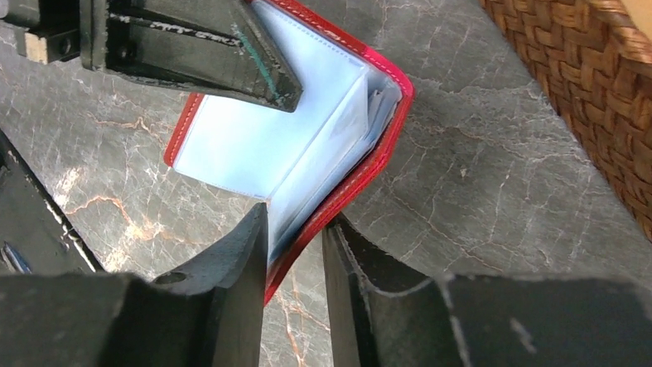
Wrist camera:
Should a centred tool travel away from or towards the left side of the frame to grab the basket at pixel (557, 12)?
away from
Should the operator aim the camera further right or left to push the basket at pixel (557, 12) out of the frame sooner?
left
